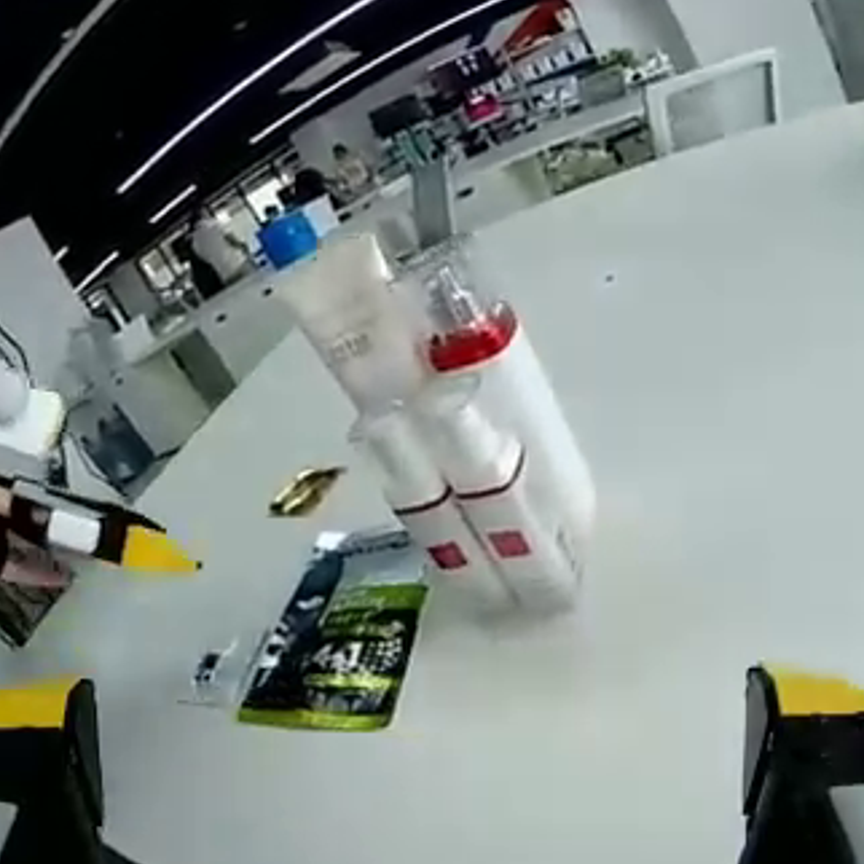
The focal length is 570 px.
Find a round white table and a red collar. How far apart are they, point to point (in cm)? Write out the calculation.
Round white table: at (854, 406), depth ≈ 24.3 cm
Red collar: at (473, 344), depth ≈ 23.7 cm
Difference across the image ≈ 21.8 cm
Depth difference = 24.3 - 23.7 = 0.6 cm
Straight-line distance = √(difference across the image² + depth difference²) = √(21.8² + 0.6²) = 21.8 cm
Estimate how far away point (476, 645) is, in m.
0.263
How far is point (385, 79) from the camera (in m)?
4.816
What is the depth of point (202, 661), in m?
0.362
